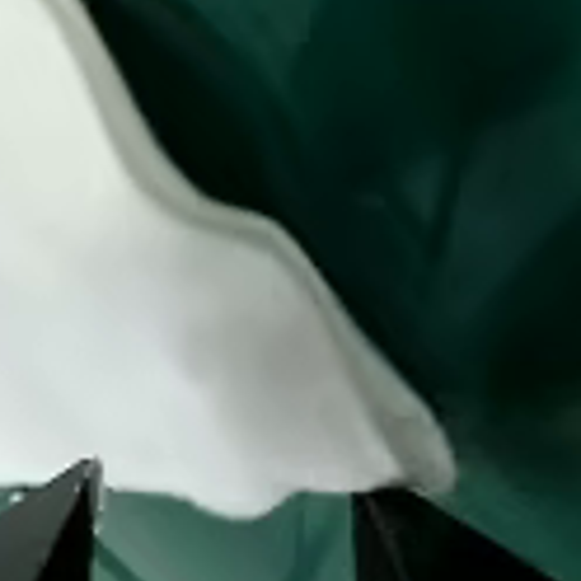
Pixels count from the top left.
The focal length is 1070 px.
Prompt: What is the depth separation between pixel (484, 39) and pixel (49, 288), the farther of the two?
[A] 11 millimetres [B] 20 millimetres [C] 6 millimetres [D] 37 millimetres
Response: D

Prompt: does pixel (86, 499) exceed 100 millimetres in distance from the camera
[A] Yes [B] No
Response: A

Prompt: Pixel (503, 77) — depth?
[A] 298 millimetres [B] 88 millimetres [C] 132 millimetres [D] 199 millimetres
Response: C

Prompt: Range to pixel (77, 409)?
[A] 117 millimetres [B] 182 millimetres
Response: B

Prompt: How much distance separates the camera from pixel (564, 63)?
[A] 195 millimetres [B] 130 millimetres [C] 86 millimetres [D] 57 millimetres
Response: B

